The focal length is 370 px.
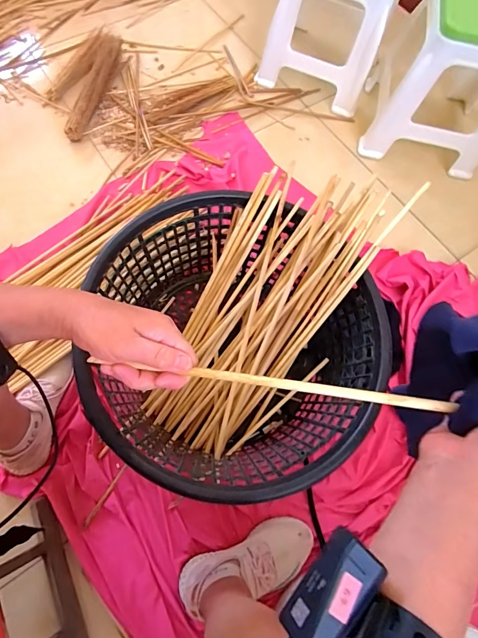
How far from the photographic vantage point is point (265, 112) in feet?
3.316

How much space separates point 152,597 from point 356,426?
446mm

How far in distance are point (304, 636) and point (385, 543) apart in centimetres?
8.4

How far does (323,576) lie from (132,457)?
0.337m

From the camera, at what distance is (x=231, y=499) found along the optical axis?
1.684 ft

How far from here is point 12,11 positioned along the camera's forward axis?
1029 mm

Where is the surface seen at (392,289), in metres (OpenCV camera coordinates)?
(0.354, -0.073, 0.884)

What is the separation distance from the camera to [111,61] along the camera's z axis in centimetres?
93.1

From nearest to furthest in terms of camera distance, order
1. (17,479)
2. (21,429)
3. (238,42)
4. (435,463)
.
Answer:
1. (435,463)
2. (21,429)
3. (17,479)
4. (238,42)

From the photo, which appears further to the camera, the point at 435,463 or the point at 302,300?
the point at 302,300

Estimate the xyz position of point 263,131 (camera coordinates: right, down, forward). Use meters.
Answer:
(0.066, -0.525, 0.999)

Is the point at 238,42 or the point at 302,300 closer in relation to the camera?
the point at 302,300

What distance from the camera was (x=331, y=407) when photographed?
2.166 feet

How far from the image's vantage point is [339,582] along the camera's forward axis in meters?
0.237

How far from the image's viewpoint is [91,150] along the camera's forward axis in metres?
0.923

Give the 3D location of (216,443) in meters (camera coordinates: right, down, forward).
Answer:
(-0.042, 0.217, 0.662)

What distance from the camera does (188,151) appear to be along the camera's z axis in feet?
3.091

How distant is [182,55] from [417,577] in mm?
1280

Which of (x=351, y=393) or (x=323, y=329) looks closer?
(x=351, y=393)

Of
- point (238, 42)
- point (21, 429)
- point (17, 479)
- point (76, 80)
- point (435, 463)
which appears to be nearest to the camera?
point (435, 463)

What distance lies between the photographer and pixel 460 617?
9.67 inches

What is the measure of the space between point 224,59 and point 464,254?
876mm

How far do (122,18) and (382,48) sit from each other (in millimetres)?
807
